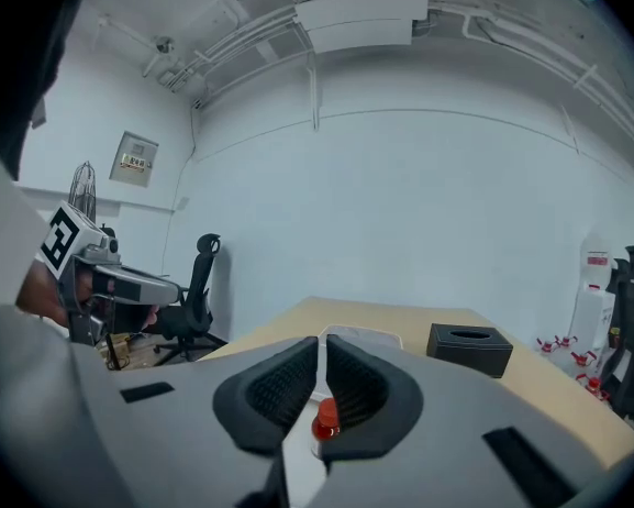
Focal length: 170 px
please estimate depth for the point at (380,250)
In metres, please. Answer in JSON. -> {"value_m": 0.964}
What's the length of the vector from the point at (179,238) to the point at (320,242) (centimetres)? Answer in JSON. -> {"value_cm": 188.7}
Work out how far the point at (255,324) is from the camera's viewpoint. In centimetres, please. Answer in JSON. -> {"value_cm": 132.8}
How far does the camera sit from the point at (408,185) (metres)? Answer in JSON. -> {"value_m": 0.898}
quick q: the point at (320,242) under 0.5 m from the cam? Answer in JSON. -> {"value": false}
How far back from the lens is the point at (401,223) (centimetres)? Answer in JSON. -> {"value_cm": 91.7}
